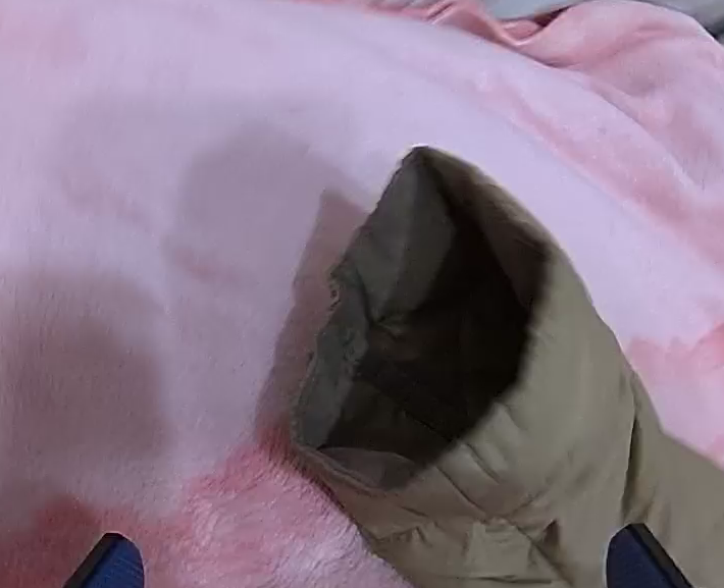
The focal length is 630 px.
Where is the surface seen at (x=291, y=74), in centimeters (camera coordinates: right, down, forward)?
(-2.5, -7.9, 21.4)

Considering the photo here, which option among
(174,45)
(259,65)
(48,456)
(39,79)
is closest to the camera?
(48,456)

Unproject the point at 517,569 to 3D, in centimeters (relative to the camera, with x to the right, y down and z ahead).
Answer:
(4.2, 7.4, 15.4)

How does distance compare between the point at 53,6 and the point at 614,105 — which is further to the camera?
the point at 614,105

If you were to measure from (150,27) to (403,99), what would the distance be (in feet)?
0.355

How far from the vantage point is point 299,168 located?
19.7 centimetres

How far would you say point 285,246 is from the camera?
0.180m

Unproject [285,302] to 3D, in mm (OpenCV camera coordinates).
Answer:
(-21, 2, 171)

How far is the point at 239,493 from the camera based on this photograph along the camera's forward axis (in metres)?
0.138

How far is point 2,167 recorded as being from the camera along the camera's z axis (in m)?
0.136

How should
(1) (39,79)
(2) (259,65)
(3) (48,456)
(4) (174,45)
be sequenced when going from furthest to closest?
(2) (259,65) > (4) (174,45) > (1) (39,79) > (3) (48,456)

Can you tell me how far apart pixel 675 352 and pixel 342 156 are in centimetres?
24.9

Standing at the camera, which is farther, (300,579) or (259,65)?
(259,65)

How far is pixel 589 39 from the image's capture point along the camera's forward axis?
15.28 inches

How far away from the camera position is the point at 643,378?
0.992 feet

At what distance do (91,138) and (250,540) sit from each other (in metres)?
0.112

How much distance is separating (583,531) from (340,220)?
0.119m

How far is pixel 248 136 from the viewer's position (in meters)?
0.189

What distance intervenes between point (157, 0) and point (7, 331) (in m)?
0.127

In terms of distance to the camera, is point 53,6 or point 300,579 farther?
point 53,6

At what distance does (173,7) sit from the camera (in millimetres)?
192

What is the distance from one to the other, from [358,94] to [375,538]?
0.161m

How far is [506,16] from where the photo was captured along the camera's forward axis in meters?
0.368
